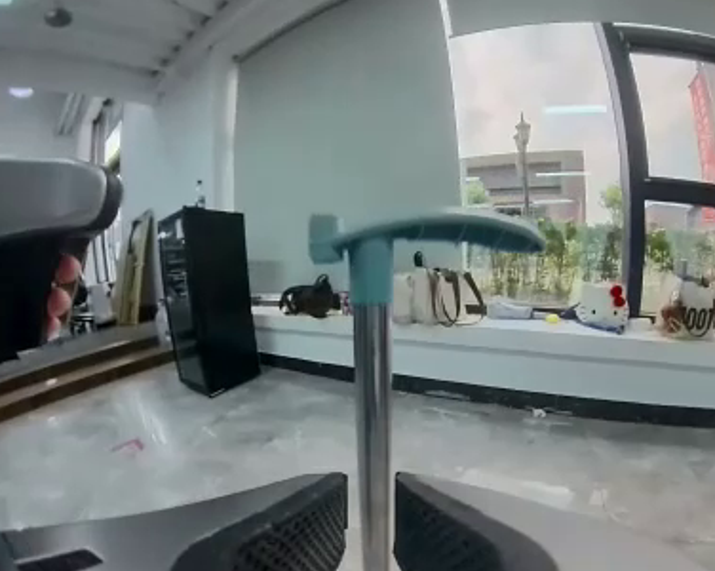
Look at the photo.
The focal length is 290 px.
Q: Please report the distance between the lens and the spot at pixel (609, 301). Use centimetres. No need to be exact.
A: 109 cm.
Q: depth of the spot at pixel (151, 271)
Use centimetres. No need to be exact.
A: 289 cm.
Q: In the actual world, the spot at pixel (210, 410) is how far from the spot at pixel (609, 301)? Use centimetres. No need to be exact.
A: 208 cm.
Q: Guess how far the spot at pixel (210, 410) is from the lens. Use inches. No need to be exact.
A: 54 in.
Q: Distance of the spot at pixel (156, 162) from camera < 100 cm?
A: No.
